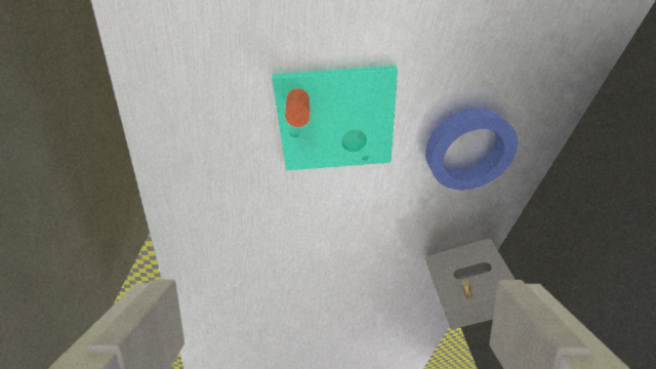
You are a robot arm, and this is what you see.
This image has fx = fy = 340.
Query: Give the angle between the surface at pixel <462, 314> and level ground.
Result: About 0°
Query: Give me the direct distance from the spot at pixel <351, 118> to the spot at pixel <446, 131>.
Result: About 5 inches
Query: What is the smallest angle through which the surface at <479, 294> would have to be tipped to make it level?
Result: About 89°
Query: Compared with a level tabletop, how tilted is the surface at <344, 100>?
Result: About 0°
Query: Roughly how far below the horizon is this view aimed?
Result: About 53°
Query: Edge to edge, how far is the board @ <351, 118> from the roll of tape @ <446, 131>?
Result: About 2 inches
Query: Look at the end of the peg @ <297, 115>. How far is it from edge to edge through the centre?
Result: About 1 inch
